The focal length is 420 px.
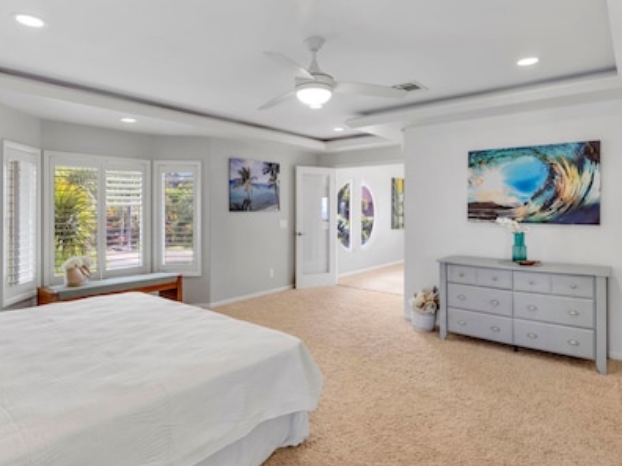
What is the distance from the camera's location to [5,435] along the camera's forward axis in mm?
1419

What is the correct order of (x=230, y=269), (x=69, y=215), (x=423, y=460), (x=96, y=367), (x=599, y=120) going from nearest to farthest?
(x=96, y=367) < (x=423, y=460) < (x=599, y=120) < (x=69, y=215) < (x=230, y=269)

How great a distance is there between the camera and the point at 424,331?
15.1 ft

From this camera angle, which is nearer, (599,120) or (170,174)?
(599,120)

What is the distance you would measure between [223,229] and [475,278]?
3.28 m

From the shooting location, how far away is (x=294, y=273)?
22.4ft

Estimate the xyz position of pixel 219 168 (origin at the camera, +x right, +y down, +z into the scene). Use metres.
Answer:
(-1.25, -0.89, 5.65)

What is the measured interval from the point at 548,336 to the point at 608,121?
197 centimetres

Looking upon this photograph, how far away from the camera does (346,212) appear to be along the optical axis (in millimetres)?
8115

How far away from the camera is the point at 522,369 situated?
141 inches

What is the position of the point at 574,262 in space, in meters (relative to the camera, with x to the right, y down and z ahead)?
(2.45, 0.26, 4.02)

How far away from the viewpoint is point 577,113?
12.6 feet

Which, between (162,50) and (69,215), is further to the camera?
(69,215)

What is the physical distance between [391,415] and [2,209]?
12.4 feet

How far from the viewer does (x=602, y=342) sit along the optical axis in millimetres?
3507

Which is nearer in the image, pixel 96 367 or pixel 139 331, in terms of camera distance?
pixel 96 367

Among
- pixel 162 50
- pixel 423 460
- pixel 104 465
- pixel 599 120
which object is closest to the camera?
pixel 104 465

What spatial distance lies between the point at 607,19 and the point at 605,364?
8.55ft

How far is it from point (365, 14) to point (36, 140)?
12.5 feet

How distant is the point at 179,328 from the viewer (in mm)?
2540

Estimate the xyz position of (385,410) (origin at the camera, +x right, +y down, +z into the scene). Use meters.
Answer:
(0.49, 1.17, 2.90)

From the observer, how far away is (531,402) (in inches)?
119

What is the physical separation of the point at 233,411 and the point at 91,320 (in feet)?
4.04
